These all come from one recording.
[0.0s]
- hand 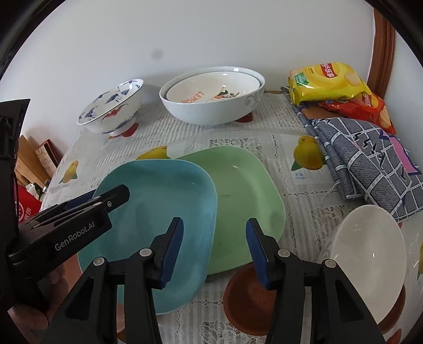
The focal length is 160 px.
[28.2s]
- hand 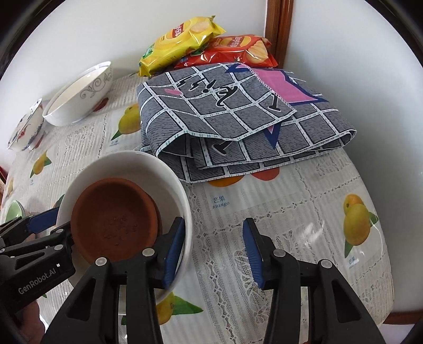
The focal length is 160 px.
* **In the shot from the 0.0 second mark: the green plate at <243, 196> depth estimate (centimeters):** 19.4
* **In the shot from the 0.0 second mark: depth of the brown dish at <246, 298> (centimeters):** 11.8
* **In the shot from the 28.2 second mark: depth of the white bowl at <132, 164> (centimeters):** 11.9
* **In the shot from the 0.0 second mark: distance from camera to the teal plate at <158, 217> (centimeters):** 15.8
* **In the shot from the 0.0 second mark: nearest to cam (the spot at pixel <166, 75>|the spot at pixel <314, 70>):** spot at pixel <314, 70>
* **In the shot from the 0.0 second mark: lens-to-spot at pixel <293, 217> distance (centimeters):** 17.0
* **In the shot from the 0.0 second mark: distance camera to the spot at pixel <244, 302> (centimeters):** 11.5
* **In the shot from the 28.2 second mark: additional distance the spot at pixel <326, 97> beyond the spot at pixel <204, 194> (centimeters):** 13.1
